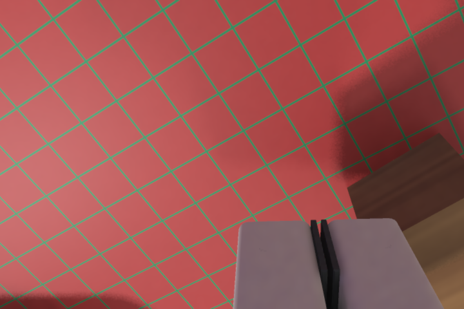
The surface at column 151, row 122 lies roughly 2.0 in from the fingertips.
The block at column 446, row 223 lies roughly 1.1 in from the fingertips.
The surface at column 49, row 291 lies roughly 3.4 in from the fingertips.
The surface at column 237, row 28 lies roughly 2.1 in from the fingertips.
